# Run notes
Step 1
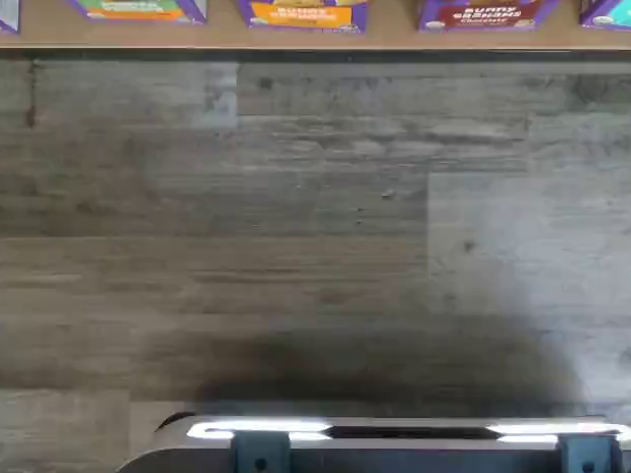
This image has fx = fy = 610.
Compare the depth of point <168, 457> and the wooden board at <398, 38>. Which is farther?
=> the wooden board at <398, 38>
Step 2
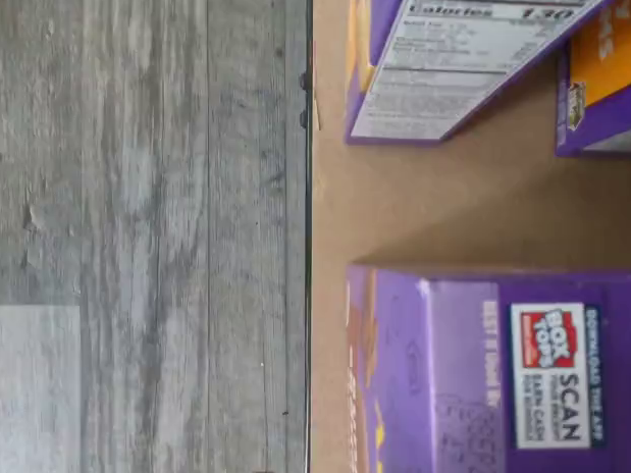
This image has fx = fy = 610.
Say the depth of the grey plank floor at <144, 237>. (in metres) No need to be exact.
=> ~0.38 m
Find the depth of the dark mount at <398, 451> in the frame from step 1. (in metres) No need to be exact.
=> ~0.50 m
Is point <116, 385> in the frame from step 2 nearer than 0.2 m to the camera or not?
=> no
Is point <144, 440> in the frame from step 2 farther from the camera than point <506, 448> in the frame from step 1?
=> no
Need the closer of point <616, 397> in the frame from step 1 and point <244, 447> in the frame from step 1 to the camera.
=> point <244, 447> in the frame from step 1
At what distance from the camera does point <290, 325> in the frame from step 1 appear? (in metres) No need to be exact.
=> ~0.80 m
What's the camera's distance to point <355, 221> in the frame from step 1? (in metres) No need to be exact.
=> ~0.79 m
